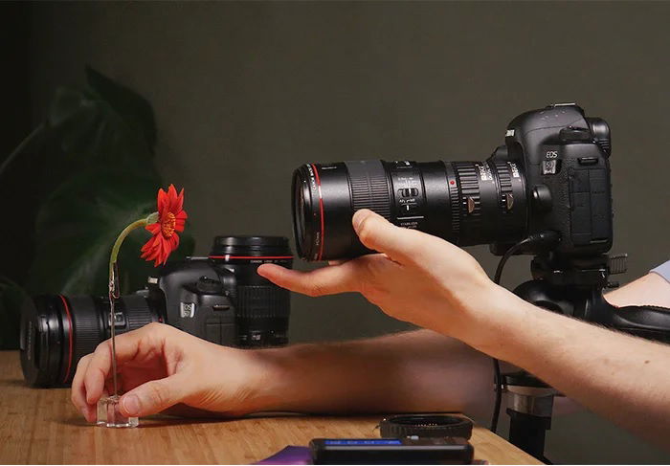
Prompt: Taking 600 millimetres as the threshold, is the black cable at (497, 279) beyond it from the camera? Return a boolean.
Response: True

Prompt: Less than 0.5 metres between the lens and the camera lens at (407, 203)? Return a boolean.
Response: False

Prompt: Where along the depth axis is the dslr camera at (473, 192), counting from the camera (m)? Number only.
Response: 1.203

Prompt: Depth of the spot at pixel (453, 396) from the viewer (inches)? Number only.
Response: 49.2

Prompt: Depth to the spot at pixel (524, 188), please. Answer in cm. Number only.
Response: 122.6

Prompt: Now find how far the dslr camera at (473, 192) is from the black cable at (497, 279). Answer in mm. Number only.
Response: 72

